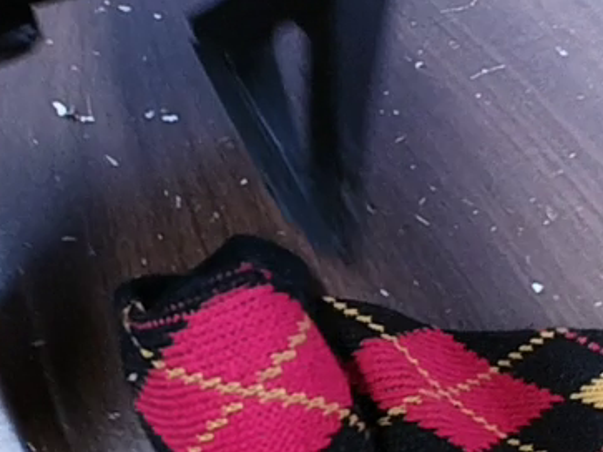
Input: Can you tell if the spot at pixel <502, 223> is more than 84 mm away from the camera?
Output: Yep.
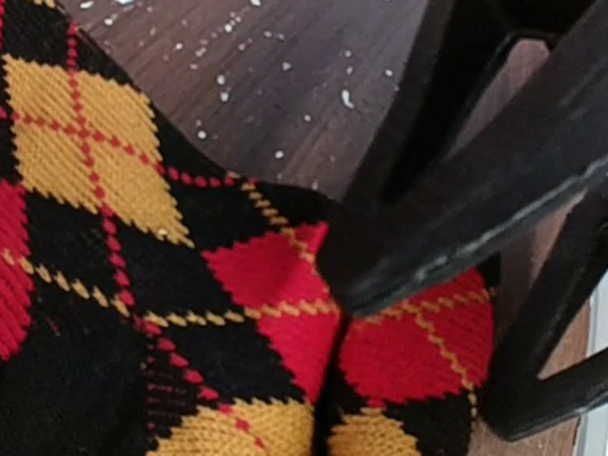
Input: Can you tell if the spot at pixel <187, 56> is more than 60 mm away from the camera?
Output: Yep.
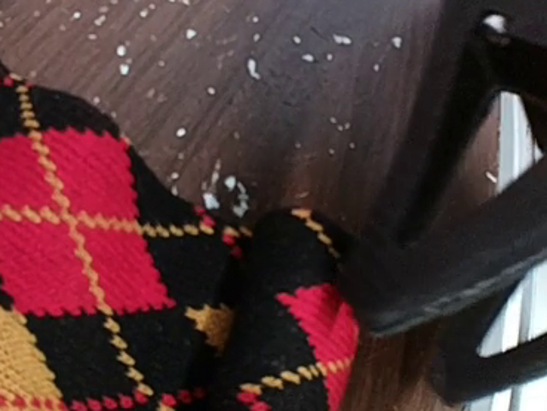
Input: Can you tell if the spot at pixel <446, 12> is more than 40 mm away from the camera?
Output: Yep.
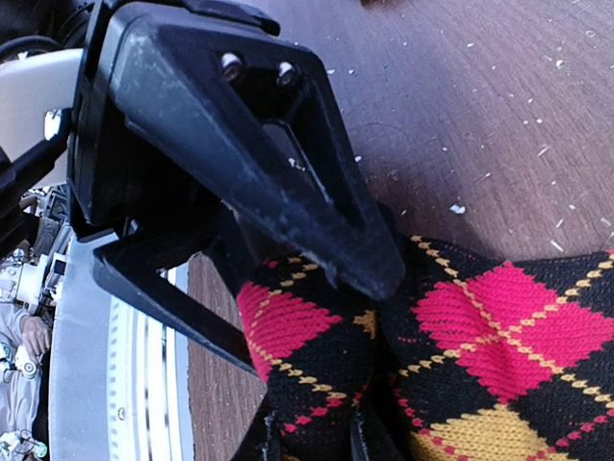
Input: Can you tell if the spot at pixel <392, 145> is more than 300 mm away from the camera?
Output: Nope.
